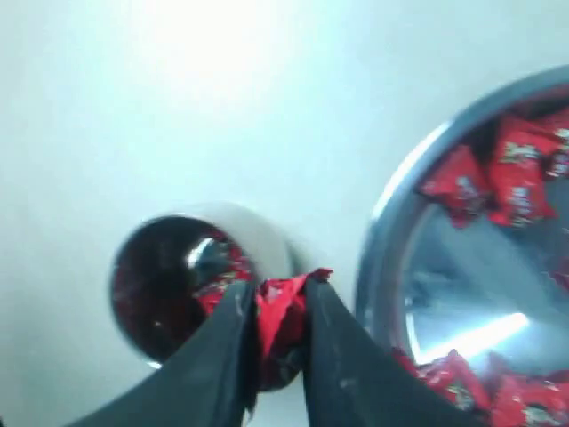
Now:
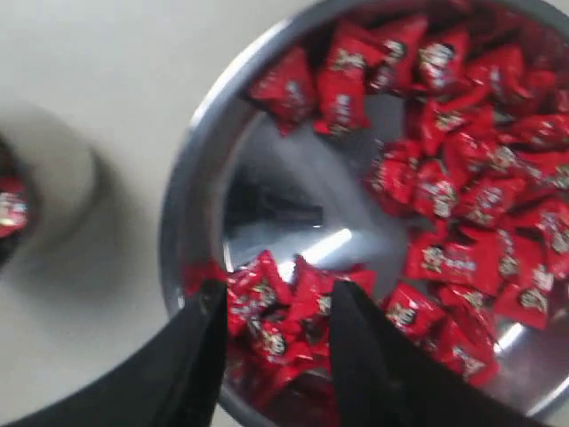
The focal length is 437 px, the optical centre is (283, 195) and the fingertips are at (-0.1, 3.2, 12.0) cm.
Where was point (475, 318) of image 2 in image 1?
out of view
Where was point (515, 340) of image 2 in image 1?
out of view
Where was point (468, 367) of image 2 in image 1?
out of view
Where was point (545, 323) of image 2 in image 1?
out of view
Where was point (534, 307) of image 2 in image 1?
out of view
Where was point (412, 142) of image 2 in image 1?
out of view
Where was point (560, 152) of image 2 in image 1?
out of view
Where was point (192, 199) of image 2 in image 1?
[380, 289]
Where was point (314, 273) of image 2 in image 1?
[515, 379]
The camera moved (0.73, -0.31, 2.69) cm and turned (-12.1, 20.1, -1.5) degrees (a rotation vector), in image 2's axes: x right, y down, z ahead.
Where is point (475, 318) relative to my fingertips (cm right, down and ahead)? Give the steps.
Same point in image 1: out of view, so can't triangulate
Depth ≈ 22.5 cm
Right of the camera ≈ 9.7 cm
Down from the camera ≈ 6.3 cm
Offset = (right, down, depth) - fingertips = (9.7, 6.3, 22.5) - (-0.1, 3.2, 12.0) = (9.8, 3.1, 10.5) cm
Between the fingers? no
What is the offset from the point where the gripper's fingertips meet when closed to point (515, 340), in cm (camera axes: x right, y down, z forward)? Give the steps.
Same point in image 1: out of view, so can't triangulate
Depth ≈ 24.0 cm
Right of the camera ≈ 12.6 cm
Down from the camera ≈ 7.9 cm
Offset = (right, down, depth) - fingertips = (12.6, 7.9, 24.0) - (-0.1, 3.2, 12.0) = (12.7, 4.7, 12.0) cm
Between the fingers? no
